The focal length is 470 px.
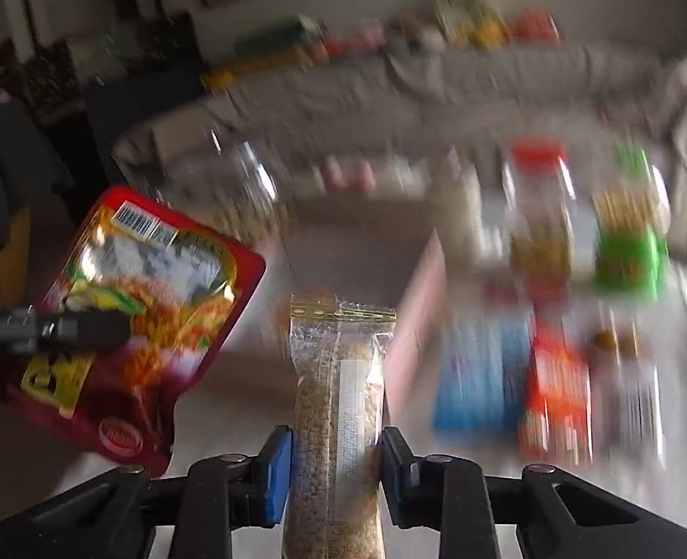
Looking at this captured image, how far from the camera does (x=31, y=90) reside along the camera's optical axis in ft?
6.248

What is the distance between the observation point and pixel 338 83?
2157 mm

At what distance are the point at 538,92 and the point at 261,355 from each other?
1942 mm

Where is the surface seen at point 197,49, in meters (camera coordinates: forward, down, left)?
(2.493, -1.410, 0.864)

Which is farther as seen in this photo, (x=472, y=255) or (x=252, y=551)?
(x=472, y=255)

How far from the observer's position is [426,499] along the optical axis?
9.6 centimetres

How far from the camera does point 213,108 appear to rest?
2318 mm

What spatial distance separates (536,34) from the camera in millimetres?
1793

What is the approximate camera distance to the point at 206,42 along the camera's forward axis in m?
2.480

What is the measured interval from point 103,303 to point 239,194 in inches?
27.55

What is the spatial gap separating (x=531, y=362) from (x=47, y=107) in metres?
2.449

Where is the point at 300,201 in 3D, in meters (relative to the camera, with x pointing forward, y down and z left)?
(0.599, -0.101, 0.055)

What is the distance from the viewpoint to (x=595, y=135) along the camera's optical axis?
136.0cm

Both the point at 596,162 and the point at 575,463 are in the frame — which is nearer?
the point at 575,463

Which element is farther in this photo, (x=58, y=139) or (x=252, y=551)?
(x=58, y=139)

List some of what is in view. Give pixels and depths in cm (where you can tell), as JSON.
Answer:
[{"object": "cloth-covered table", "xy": [641, 497]}, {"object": "dark packet", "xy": [631, 392], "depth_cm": 33.8}, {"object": "pouch", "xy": [139, 322], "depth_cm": 21.8}, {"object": "blue packet", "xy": [478, 373], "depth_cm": 37.9}, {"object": "red packet", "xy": [556, 404], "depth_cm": 33.3}, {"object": "red-lidded jar", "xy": [541, 215], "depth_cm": 48.6}]

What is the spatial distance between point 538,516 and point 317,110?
236.5cm

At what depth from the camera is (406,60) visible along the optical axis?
78.41 inches
